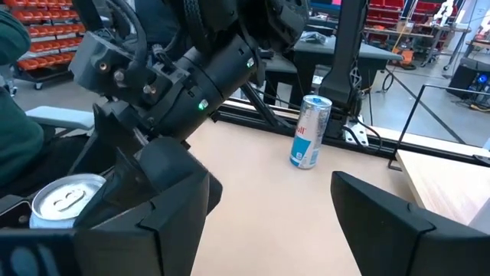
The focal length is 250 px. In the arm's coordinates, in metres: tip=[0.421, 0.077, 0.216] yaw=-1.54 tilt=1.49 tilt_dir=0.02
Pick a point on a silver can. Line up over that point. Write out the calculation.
Silver can: pixel (317, 104)
Going straight down, the gripper lands: below the image
Offset right in the image: about 0.122 m
Offset up in the image: about 0.343 m
Image right, in the arm's axes = (cos(yaw), sin(yaw)) = (cos(-1.54), sin(-1.54)) = (0.031, -1.000)
Image up, in the arm's axes = (-sin(yaw), cos(yaw)) = (1.000, 0.031)
Move = offset right * image right + offset up * image up = 0.122 * (0.031, -1.000) + 0.343 * (1.000, 0.031) = (0.347, -0.111) m
New position = tip + move = (0.421, 0.077) + (0.347, -0.111) = (0.768, -0.034) m
Distance to move = sqrt(0.347^2 + (-0.111)^2) = 0.364 m
Lined up before the move (within 0.02 m)? 0.364 >= 0.02, so no
